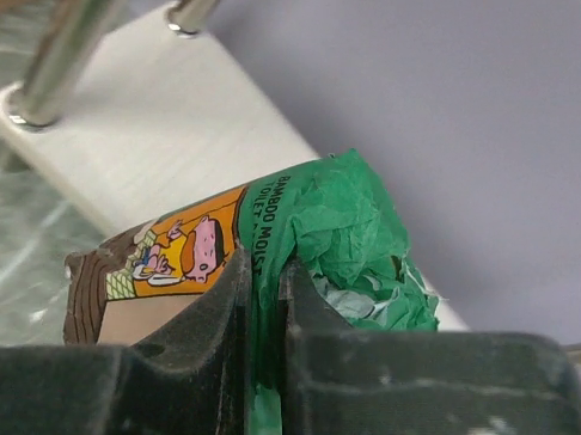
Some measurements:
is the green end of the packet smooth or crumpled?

the green end is crumpled.

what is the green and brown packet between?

the dark gripper fingers

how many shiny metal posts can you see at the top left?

there are two shiny metal posts.

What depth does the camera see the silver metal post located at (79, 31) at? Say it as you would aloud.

twenty-two centimetres

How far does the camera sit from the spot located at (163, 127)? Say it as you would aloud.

thirty-four centimetres

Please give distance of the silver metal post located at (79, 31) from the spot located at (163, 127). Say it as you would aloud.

twelve centimetres

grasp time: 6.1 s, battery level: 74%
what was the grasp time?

the grasp time was 6.1 s.

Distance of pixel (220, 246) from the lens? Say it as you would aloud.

sixteen centimetres

